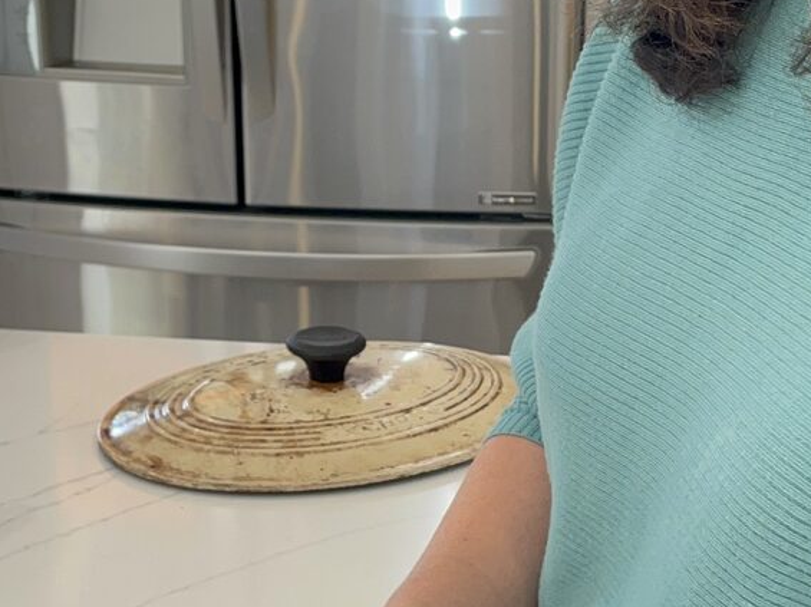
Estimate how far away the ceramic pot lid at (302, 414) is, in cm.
124.2
